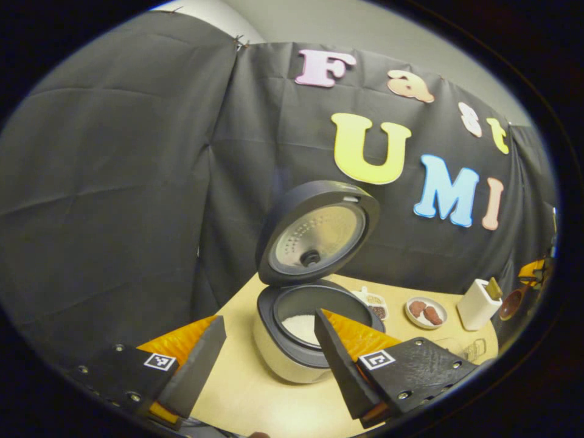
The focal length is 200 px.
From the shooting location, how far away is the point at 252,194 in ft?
2.719

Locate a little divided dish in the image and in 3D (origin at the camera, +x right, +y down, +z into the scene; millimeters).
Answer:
(375, 300), at (311, 331, 605)

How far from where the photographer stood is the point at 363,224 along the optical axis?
359mm

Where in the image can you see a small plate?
(426, 311)

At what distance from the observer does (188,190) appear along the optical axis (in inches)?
28.10

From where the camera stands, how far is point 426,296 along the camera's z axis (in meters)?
0.643

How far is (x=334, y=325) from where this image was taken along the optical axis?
11.3 centimetres

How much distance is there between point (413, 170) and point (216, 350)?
88.0cm

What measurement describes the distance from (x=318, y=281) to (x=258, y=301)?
0.163 meters

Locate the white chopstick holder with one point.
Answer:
[478, 305]

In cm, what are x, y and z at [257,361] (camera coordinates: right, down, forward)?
(-6.4, 35.8, 31.5)

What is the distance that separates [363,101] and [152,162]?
0.900m

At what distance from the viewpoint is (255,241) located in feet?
2.849

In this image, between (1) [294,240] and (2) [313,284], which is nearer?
(1) [294,240]

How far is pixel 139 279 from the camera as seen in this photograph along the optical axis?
524 mm

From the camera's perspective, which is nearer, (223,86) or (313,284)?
(313,284)

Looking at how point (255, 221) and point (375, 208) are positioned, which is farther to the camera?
point (255, 221)

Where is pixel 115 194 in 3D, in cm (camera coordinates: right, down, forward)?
(-55.8, -9.5, 42.8)

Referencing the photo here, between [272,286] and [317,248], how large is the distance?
134 millimetres

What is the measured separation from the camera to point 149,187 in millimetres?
548

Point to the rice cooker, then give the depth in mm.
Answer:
(298, 352), 238 mm

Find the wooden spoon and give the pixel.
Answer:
(511, 302)
